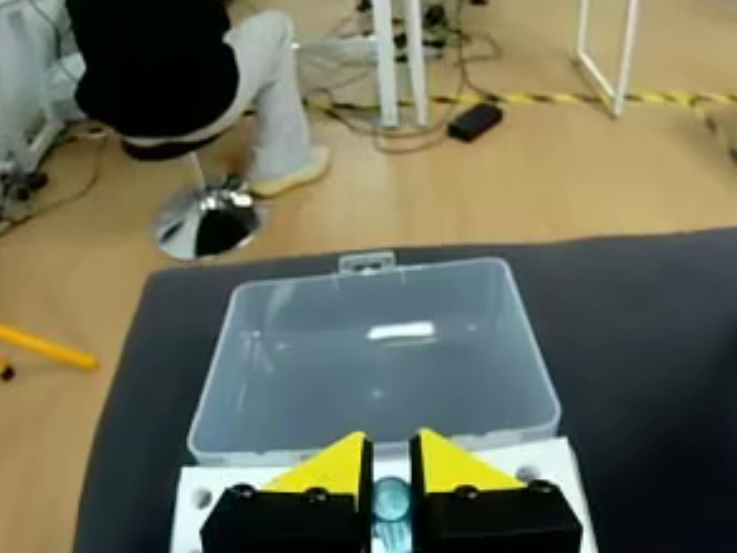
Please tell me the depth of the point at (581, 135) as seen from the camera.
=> Around 64.7 inches
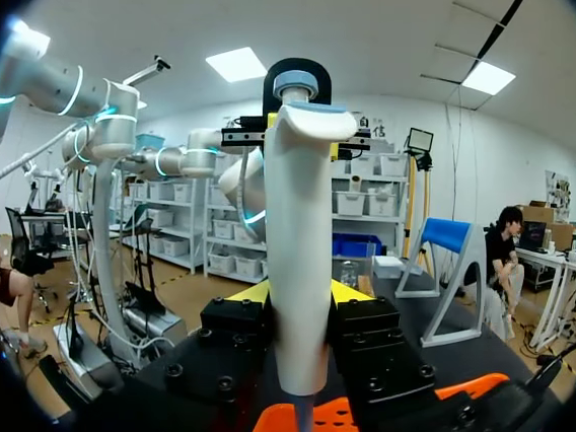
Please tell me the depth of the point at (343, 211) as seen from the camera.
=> Around 82.4 inches
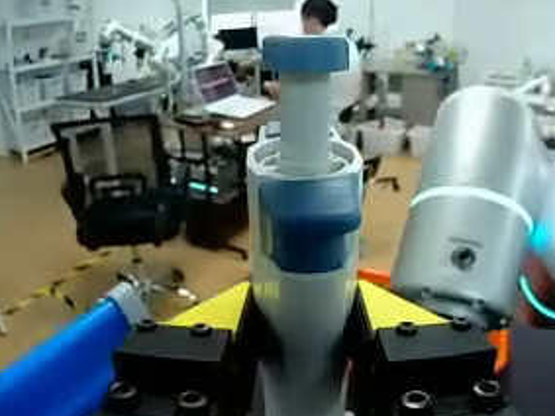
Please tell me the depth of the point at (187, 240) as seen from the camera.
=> Around 97.2 inches
